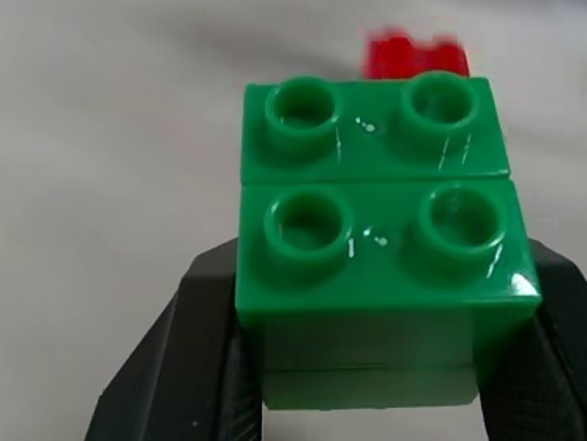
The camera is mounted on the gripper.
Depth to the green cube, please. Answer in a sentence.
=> It's roughly 7.3 cm from the lens.
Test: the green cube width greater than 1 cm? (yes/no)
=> yes
